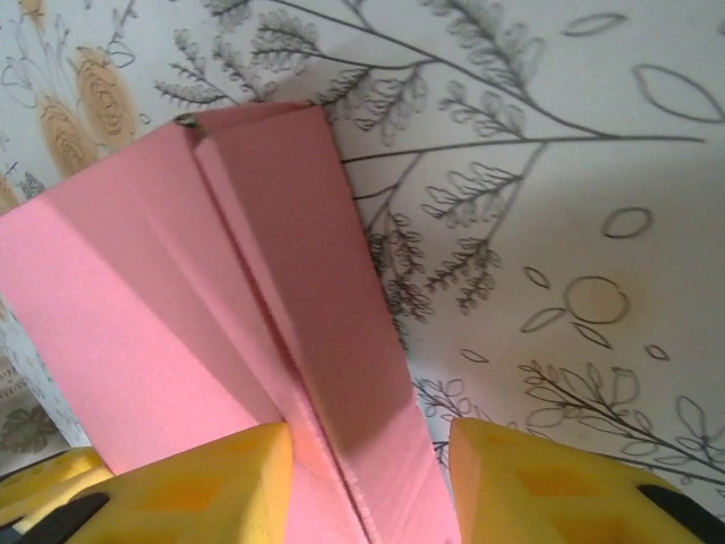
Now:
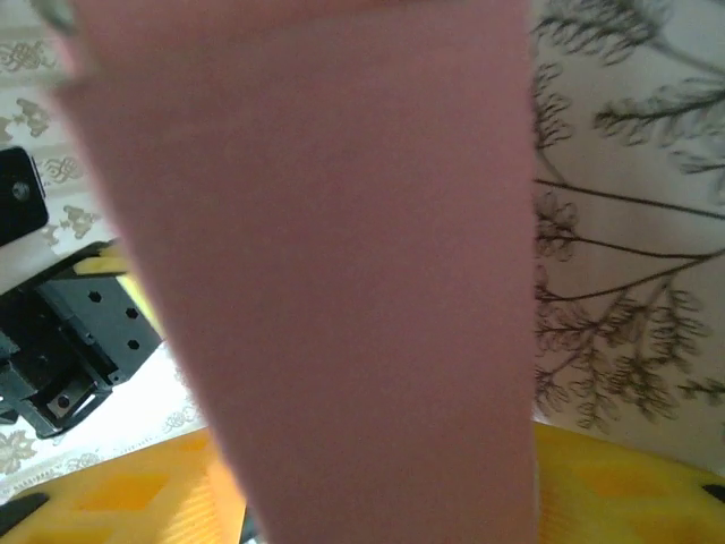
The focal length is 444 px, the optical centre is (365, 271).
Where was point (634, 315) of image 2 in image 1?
[383, 245]
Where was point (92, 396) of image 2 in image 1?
out of view
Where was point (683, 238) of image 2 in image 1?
[382, 176]
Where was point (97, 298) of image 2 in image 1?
out of view
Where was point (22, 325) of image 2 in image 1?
out of view
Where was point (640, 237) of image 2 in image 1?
[362, 186]
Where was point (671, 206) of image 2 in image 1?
[368, 157]
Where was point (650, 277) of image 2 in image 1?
[379, 212]
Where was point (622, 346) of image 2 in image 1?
[386, 273]
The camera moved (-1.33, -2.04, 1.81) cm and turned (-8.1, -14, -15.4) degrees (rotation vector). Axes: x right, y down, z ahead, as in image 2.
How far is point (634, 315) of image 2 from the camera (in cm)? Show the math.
Same point in image 1: (383, 245)
Lens distortion: small
Corrected for the turn = (383, 245) rotated by (8.1, 14, 15.4) degrees = (511, 200)
Shift in x = 511 - 634 = -123 px
Pixels from centre = 511 - 365 = 146 px
Depth = (focal length · move right - pixels from centre · move ahead) / shift = (444 · (-1.33) - 146 · 1.81) / (-123) = (-590.52 - 264.26) / (-123) = -854.78 / (-123) = 6.9 cm
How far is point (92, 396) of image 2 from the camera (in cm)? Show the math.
Same point in image 1: out of view, so can't triangulate
Depth ≈ 22.5 cm
